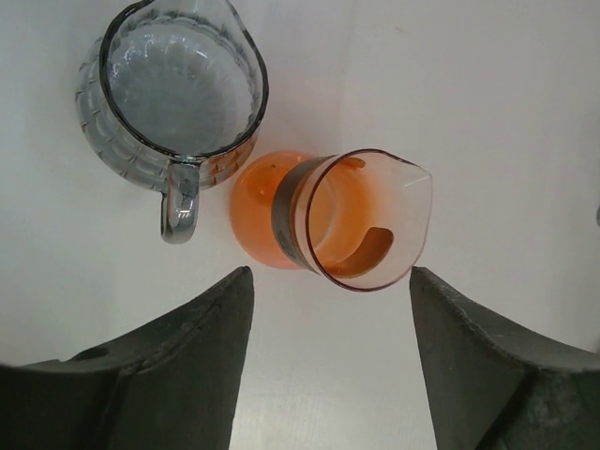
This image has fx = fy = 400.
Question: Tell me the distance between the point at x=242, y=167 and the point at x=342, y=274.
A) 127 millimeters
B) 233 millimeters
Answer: A

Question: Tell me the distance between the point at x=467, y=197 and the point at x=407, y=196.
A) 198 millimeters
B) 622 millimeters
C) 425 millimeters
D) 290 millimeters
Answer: A

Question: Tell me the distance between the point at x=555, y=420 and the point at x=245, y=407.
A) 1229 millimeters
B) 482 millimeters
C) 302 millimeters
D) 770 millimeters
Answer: C

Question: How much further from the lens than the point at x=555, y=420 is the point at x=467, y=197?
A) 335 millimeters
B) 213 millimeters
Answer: A

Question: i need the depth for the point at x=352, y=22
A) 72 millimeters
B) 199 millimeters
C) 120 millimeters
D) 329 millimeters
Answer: D

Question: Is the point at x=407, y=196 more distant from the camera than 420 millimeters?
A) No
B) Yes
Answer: A

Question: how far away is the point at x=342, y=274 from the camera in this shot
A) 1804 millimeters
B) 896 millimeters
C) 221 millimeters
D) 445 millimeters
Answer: C

